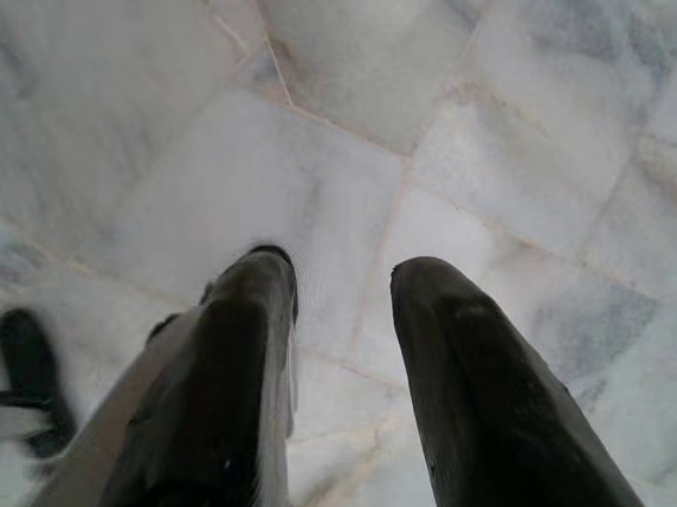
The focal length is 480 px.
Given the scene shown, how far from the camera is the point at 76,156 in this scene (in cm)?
60.3

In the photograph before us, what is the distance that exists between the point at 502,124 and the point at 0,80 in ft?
2.152

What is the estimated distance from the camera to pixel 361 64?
62.5 centimetres

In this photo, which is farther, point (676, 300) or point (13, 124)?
point (676, 300)

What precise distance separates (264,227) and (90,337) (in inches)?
10.87

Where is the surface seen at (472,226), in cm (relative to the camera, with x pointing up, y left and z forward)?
(3.8, -18.4, 66.4)

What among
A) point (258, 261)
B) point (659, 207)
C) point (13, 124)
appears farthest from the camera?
point (659, 207)

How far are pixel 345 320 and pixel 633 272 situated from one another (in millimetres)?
426

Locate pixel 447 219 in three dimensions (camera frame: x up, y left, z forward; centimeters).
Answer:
(4.8, -14.8, 65.9)

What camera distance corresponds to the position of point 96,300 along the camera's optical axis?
62.6 cm

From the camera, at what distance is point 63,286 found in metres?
0.619

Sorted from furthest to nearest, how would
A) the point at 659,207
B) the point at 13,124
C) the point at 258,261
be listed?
the point at 659,207 → the point at 13,124 → the point at 258,261

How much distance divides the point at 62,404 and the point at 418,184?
565 mm

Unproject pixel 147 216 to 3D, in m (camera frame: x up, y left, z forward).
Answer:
(0.049, 0.253, 0.620)

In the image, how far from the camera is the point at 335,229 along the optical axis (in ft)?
2.110

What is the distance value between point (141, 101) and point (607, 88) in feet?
2.079

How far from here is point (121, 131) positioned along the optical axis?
605 mm

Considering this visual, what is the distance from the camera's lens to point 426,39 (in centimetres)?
63.1

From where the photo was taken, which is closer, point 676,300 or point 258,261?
point 258,261

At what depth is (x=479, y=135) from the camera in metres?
0.652

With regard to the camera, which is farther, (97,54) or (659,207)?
(659,207)

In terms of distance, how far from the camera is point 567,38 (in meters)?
0.654

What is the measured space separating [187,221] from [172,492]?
1.975 ft
